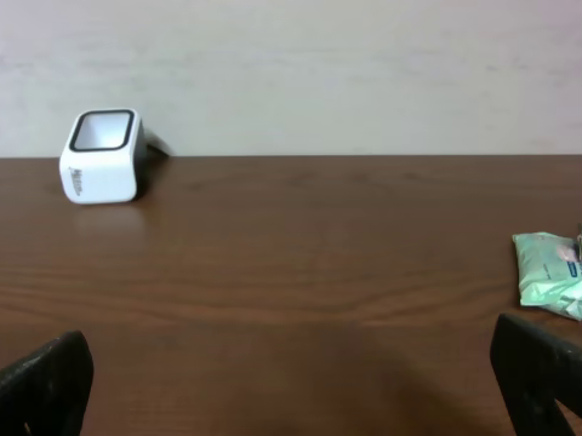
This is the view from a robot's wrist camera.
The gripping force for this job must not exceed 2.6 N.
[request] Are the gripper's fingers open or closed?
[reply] The gripper's fingers are open.
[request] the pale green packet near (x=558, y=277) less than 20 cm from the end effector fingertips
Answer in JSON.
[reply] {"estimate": false}
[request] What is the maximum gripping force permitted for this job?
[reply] 2.6 N
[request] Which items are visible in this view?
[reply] A white device with a square top, a pale green packet, and two black gripper fingers are visible.
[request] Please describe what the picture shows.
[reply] The picture shows a brown wooden surface against a pale wall, with a small white device towards the left, a light green packet at the right edge, and two dark gripper fingers in the lower corners.
